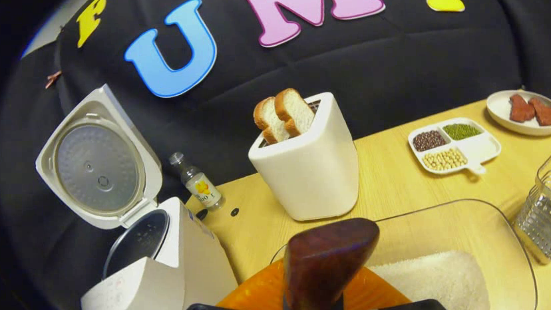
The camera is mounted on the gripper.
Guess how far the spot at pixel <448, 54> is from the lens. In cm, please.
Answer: 40.3
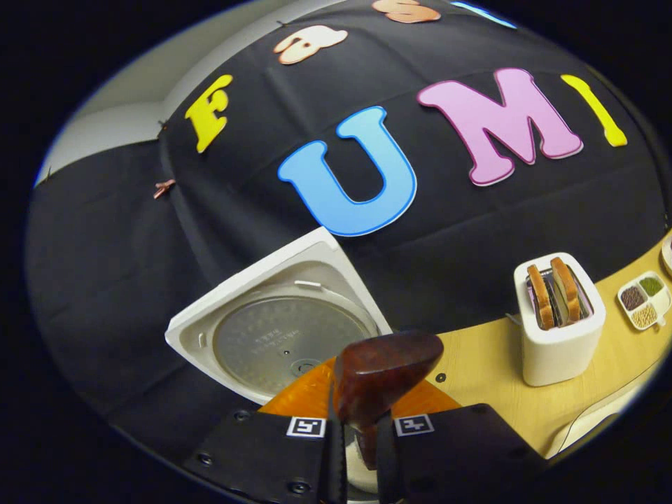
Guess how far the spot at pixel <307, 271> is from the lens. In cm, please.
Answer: 20.3
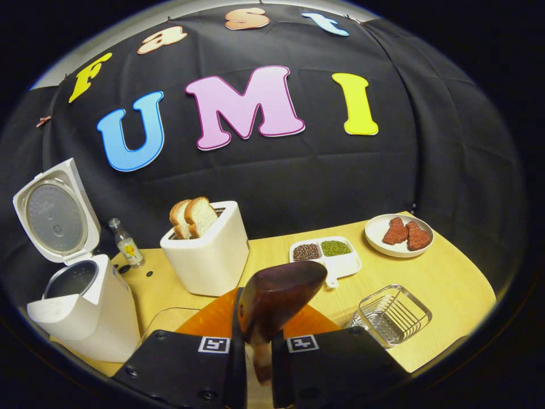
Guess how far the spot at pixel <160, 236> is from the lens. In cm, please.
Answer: 62.7
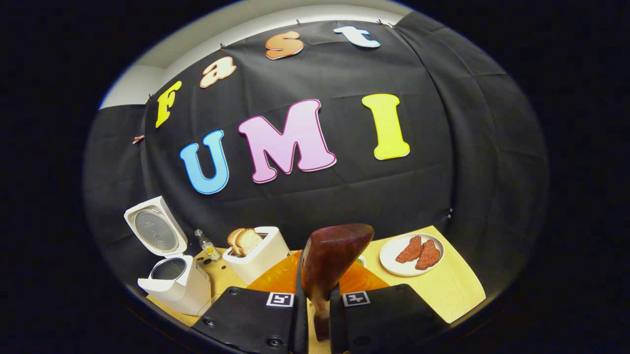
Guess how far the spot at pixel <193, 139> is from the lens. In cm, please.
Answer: 62.2
